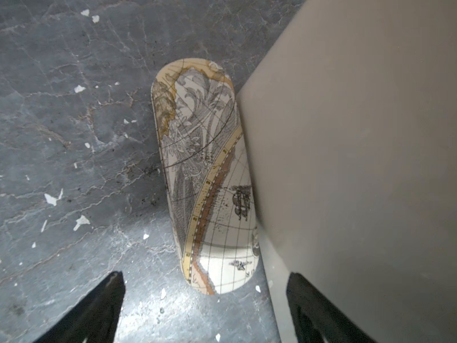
<question>In this picture, how far from the camera is the map-print case located at (206, 178) (mm)? Return JSON.</question>
<answer>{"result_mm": 129}</answer>
<question>In this picture, how far from the camera is the desk located at (33, 148) (mm)? Return JSON.</question>
<answer>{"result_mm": 132}</answer>
<question>I need the width of the map-print case located at (206, 178). Report lengths in mm. Return JSON.</question>
<answer>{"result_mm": 59}</answer>
